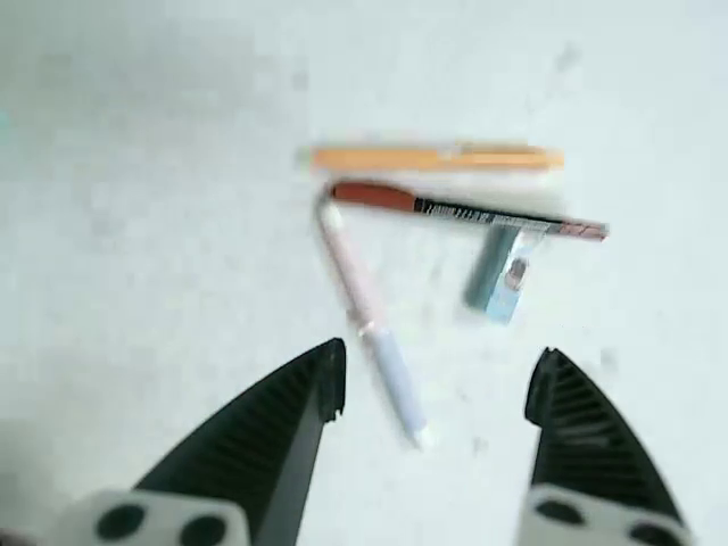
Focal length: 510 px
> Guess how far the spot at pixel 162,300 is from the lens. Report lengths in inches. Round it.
It's about 10 in away.
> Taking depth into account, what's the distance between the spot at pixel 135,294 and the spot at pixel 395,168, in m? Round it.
Roughly 0.15 m.
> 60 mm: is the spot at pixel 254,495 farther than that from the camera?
Yes.
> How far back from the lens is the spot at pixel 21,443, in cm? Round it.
The spot at pixel 21,443 sits about 24 cm away.
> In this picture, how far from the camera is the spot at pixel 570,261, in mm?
Its depth is about 319 mm.
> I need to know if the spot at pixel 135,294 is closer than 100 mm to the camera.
No.
